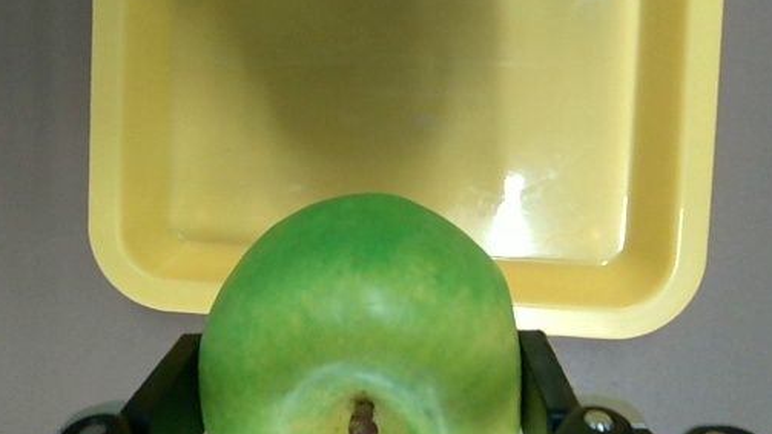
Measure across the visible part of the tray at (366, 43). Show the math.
Physical size ≈ 25.9 cm
Edges: (92, 37), (718, 51)
Size in pixels = √((718 - 92)² + (51 - 37)²) = 626 px
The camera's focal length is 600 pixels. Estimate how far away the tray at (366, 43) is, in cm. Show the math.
Depth = focal length × physical size / size in pixels = 600 × 25.9 / 626 = 24.8 cm
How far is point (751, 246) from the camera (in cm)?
27.0
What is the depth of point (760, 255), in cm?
27.0
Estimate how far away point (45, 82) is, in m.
0.286
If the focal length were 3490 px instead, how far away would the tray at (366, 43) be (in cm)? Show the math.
Depth = focal length × physical size / size in pixels = 3490 × 25.9 / 626 = 144.4 cm
